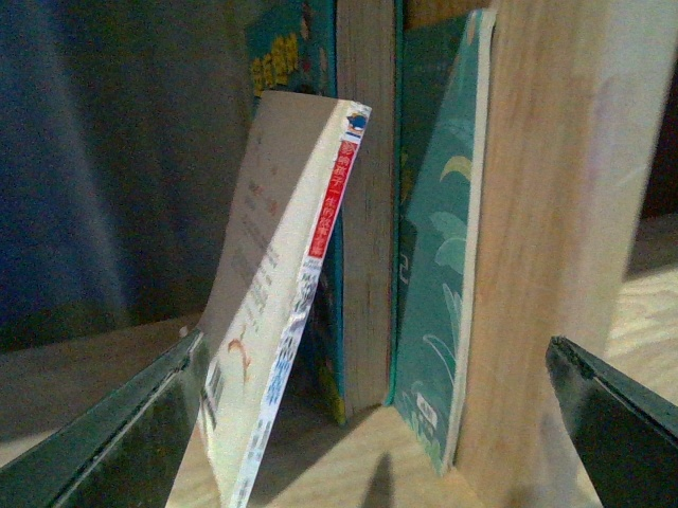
tool tip to the teal cover at <366, 212> along axis:
125 mm.
